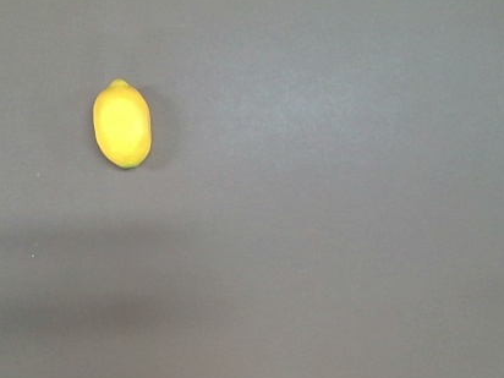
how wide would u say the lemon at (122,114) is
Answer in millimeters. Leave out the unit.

56

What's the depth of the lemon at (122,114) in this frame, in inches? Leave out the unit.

18.7

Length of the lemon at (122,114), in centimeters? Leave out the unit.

8.9

